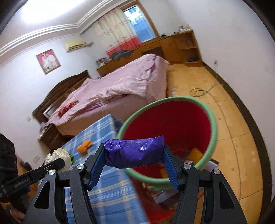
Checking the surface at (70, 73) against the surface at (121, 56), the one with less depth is the surface at (70, 73).
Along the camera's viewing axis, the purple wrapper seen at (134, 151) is 11 centimetres out.
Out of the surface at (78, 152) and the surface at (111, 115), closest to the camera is the surface at (78, 152).
